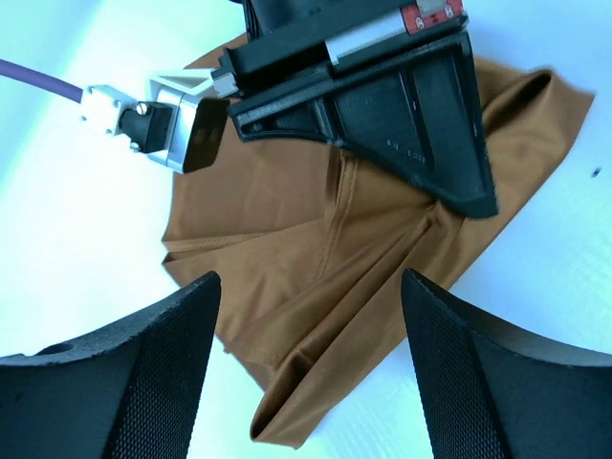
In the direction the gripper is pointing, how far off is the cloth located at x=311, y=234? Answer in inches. 2.7 inches
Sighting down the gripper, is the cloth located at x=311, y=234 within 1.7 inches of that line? no
